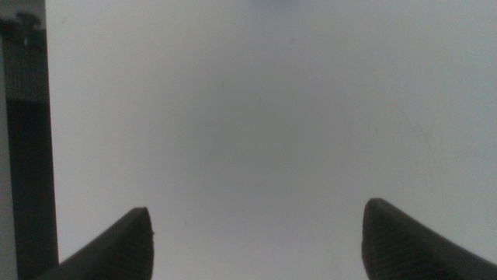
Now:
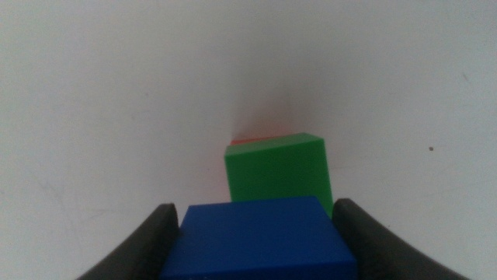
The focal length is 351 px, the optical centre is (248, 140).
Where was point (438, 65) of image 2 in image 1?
out of view
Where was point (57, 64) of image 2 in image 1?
[461, 18]
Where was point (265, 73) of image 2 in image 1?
out of view
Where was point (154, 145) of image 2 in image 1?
out of view
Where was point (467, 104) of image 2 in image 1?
out of view
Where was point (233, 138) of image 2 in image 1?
out of view
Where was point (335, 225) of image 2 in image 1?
on the gripper
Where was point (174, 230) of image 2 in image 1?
on the gripper
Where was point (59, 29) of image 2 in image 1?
out of view
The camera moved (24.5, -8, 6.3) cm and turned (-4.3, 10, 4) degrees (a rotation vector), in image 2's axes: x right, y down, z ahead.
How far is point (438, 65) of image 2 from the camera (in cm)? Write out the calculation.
In image 1: out of view, so can't triangulate
Depth by eye ≈ 27.0 cm
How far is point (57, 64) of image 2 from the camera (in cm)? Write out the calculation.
In image 1: (461, 18)
Lens distortion: small
Without the rotation = (461, 18) rotated by (4.3, -10, -4) degrees = (380, -13)
Disparity in x = 380 − 57 = 323 px
Pixels from centre = 380 − 248 = 132 px
Depth = (focal length × move right − pixels from centre × move ahead) / disparity = (351 × 24.5 − 132 × 6.3) / 323 = (8599.5 − 831.6) / 323 = 7767.9 / 323 = 24.0 cm
